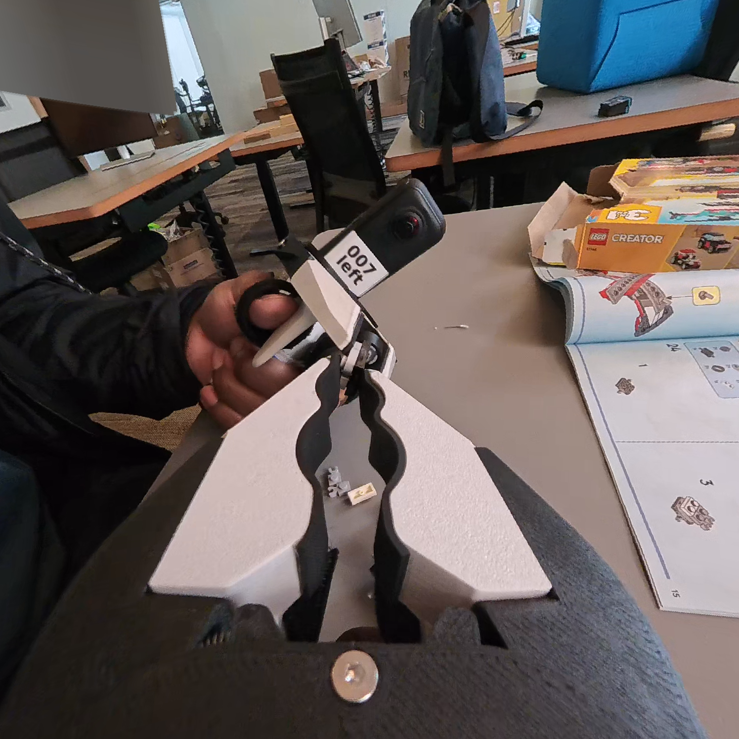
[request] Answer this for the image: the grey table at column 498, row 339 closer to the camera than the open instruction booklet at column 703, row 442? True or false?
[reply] false
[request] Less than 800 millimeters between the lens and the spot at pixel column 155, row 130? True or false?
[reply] false
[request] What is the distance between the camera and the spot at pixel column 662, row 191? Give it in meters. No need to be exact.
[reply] 0.40 meters
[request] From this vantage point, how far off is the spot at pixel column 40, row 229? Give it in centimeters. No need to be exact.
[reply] 141 centimeters
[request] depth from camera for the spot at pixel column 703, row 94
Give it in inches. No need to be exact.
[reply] 37 inches
